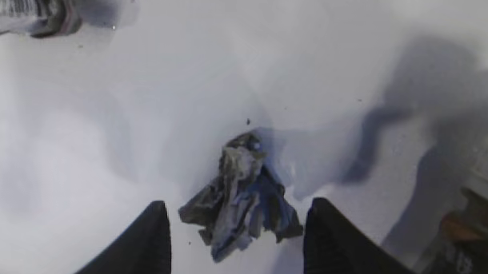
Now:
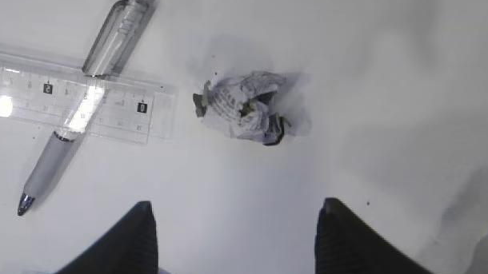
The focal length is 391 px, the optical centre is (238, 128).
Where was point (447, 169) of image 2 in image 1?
[361, 51]
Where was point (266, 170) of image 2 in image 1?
[80, 91]
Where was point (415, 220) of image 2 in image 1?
[323, 139]
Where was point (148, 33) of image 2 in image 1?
out of view
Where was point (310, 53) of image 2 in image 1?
out of view
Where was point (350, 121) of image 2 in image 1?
out of view
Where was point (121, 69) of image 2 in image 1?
out of view
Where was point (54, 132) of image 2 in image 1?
out of view
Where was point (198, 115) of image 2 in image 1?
out of view
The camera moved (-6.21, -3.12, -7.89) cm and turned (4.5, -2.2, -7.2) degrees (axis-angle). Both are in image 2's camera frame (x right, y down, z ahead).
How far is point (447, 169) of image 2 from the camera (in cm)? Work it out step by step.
Match in image 1: (361, 51)
Lens distortion: small
With the camera's turn undone = (361, 51) rotated by (-4.5, 2.2, 7.2) degrees = (383, 99)
Disparity in y = 99 - 169 = -70 px
Pixels from centre = 99 - 128 = -29 px
Depth = (focal length × move down - pixels from centre × move ahead) / disparity = (391 × (-3.12) - (-29) × (-7.89)) / (-70) = (-1219.92 - 228.81) / (-70) = -1448.73 / (-70) = 20.7 cm
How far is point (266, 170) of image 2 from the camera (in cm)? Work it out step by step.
Match in image 1: (80, 91)
Lens distortion: small
With the camera's turn undone = (80, 91) rotated by (-4.5, 2.2, 7.2) degrees = (102, 104)
Disparity in x = 102 - 266 = -164 px
Pixels from centre = 102 - 238 = -136 px
Depth = (focal length × move right - pixels from centre × move ahead) / disparity = (391 × (-6.21) - (-136) × (-7.89)) / (-164) = (-2428.11 - 1073.04) / (-164) = -3501.15 / (-164) = 21.3 cm
